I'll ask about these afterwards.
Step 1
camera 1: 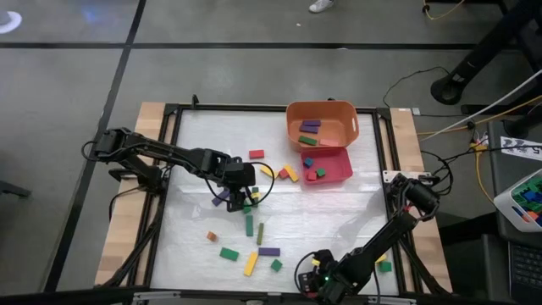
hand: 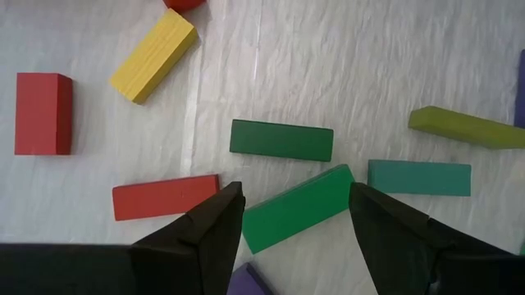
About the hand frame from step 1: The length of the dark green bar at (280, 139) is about 75 mm.
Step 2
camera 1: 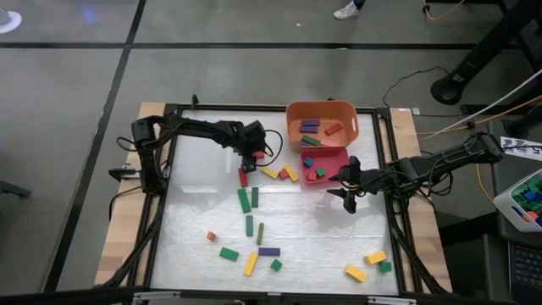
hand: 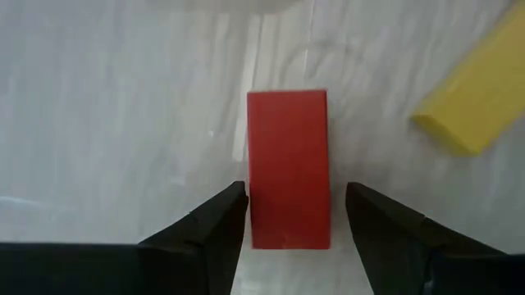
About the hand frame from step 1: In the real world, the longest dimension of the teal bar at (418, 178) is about 74 mm.
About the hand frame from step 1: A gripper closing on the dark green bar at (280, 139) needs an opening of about 24 mm.
